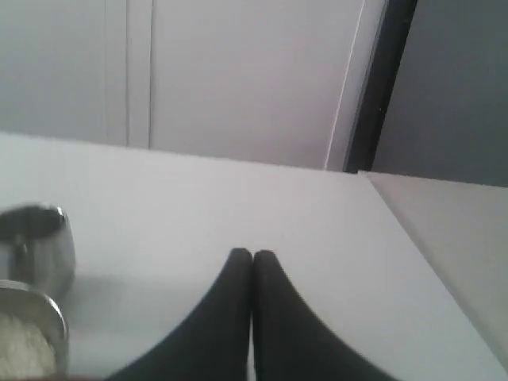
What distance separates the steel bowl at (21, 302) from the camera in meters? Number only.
0.319
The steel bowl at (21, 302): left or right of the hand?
left
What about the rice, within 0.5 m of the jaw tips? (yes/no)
Yes
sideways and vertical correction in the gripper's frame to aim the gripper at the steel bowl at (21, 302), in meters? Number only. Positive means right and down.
-0.184, 0.138
